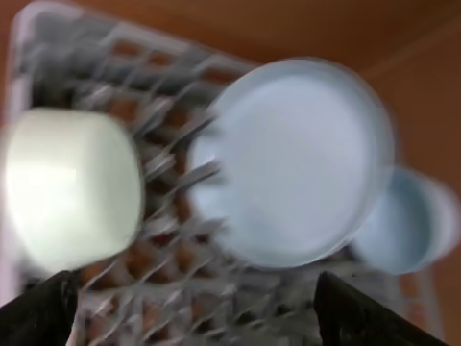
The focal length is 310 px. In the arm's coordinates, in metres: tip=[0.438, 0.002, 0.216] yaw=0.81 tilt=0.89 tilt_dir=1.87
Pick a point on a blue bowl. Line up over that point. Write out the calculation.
Blue bowl: at (411, 226)
Going straight down, the gripper lands at: (66, 277)
Offset right in the image ~ 0.329 m
Offset up in the image ~ 0.056 m
Image right, in the arm's axes = (cos(yaw), sin(yaw)) = (cos(0.81), sin(0.81)) = (0.689, 0.724)
Image up, in the arm's axes = (-sin(yaw), cos(yaw)) = (-0.724, 0.689)
Move = offset right * image right + offset up * image up = 0.329 * (0.689, 0.724) + 0.056 * (-0.724, 0.689) = (0.186, 0.277) m
Goal = tip + move = (0.438, 0.002) + (0.186, 0.277) = (0.624, 0.279) m
Length of the move = sqrt(0.186**2 + 0.277**2) = 0.334 m
Lined up already (within 0.02 m)? 0.334 >= 0.02, so no
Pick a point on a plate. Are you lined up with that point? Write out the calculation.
Plate: at (295, 158)
Going straight down, the gripper lands at: (66, 277)
Offset right in the image ~ 0.162 m
Offset up in the image ~ 0.106 m
Image right, in the arm's axes = (cos(yaw), sin(yaw)) = (cos(0.81), sin(0.81)) = (0.689, 0.724)
Image up, in the arm's axes = (-sin(yaw), cos(yaw)) = (-0.724, 0.689)
Move = offset right * image right + offset up * image up = 0.162 * (0.689, 0.724) + 0.106 * (-0.724, 0.689) = (0.035, 0.190) m
Goal = tip + move = (0.438, 0.002) + (0.035, 0.190) = (0.473, 0.192) m
Length of the move = sqrt(0.035**2 + 0.190**2) = 0.193 m
Lined up (within 0.02 m)? 0.193 >= 0.02, so no
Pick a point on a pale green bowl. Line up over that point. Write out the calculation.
Pale green bowl: at (69, 187)
Going straight down, the gripper lands at: (66, 277)
Offset right in the image ~ -0.026 m
Offset up in the image ~ 0.049 m
Image right, in the arm's axes = (cos(yaw), sin(yaw)) = (cos(0.81), sin(0.81)) = (0.689, 0.724)
Image up, in the arm's axes = (-sin(yaw), cos(yaw)) = (-0.724, 0.689)
Move = offset right * image right + offset up * image up = -0.026 * (0.689, 0.724) + 0.049 * (-0.724, 0.689) = (-0.053, 0.015) m
Goal = tip + move = (0.438, 0.002) + (-0.053, 0.015) = (0.385, 0.017) m
Length of the move = sqrt((-0.053)**2 + 0.015**2) = 0.055 m
Lined up already (within 0.02 m)? 0.055 >= 0.02, so no
